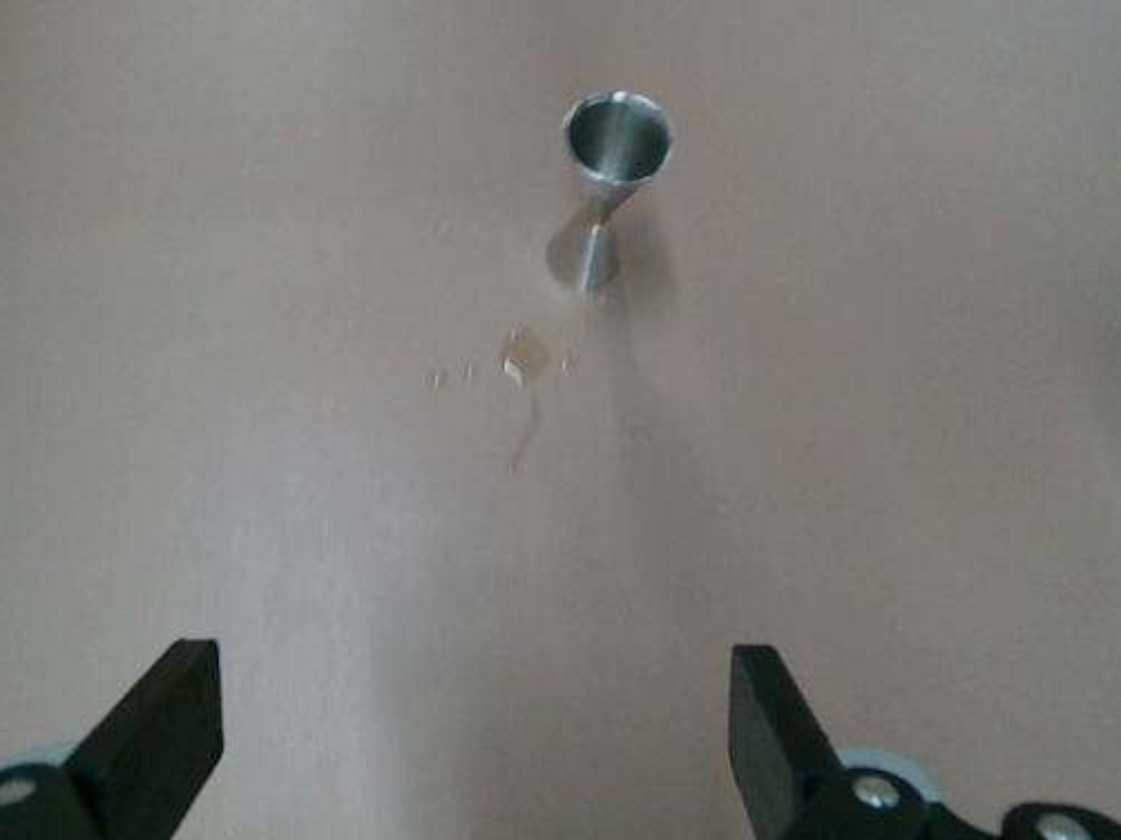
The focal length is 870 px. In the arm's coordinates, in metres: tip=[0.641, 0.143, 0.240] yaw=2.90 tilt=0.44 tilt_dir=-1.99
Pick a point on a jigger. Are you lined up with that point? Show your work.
Jigger: at (619, 130)
Spot straight below the gripper: (472, 648)
Gap right in the picture ≈ 0.064 m
Gap up in the picture ≈ 0.217 m
Picture right, in the arm's axes = (cos(yaw), sin(yaw)) = (cos(2.90), sin(2.90)) = (-0.971, 0.239)
Picture up, in the arm's axes = (-sin(yaw), cos(yaw)) = (-0.239, -0.971)
Move = gap right · picture right + gap up · picture up = 0.064 · (-0.971, 0.239) + 0.217 · (-0.239, -0.971) = (-0.114, -0.195) m
Target = tip + move = (0.641, 0.143) + (-0.114, -0.195) = (0.527, -0.052) m
Length of the move = √((-0.114)² + (-0.195)²) = 0.226 m
Lined up (within 0.02 m)? 0.226 ≥ 0.02, so no
